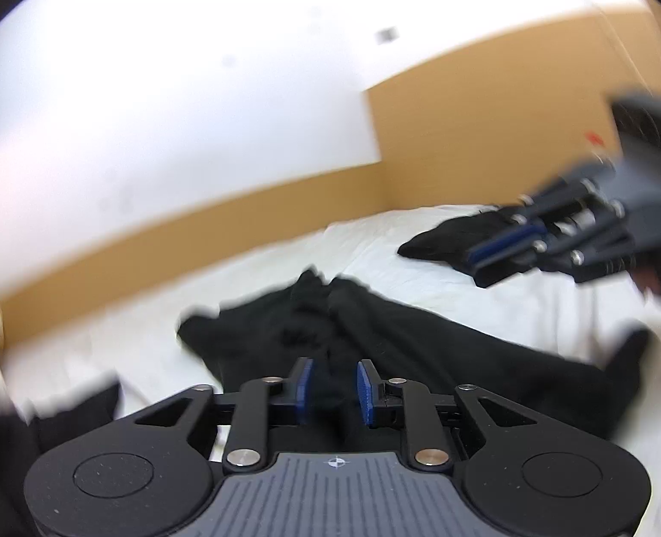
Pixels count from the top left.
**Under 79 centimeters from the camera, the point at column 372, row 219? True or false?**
False

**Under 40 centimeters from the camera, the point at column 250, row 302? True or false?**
False

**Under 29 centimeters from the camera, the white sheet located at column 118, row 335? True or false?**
False

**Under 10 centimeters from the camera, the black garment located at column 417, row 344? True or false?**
False

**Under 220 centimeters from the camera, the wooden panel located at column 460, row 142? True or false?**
True

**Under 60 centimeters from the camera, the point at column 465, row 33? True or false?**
False

